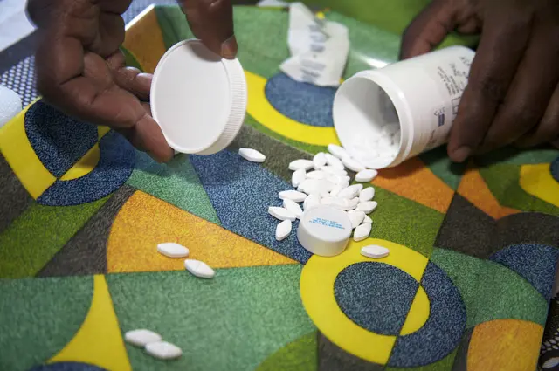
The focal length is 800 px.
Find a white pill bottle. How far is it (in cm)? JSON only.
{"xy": [402, 106], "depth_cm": 41.8}
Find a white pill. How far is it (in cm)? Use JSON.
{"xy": [141, 337], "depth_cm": 34.0}
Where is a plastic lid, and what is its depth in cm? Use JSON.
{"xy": [198, 99], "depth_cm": 39.5}
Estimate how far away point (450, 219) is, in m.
0.42
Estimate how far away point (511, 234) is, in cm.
41.4
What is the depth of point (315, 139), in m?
0.47
